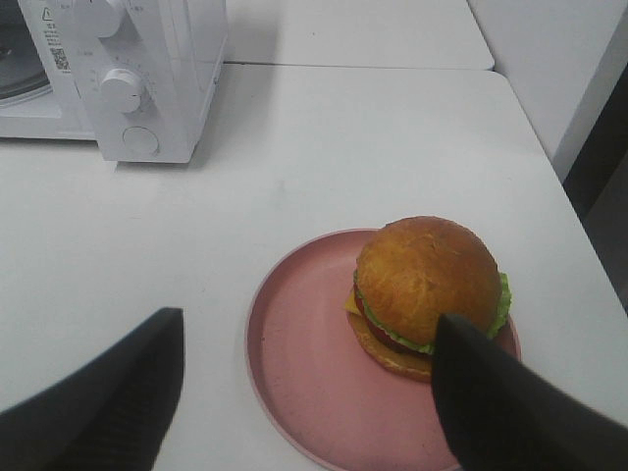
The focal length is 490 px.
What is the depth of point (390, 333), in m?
0.34
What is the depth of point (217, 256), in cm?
45.1
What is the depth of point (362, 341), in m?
0.37
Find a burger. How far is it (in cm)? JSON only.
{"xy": [429, 295], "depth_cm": 31.7}
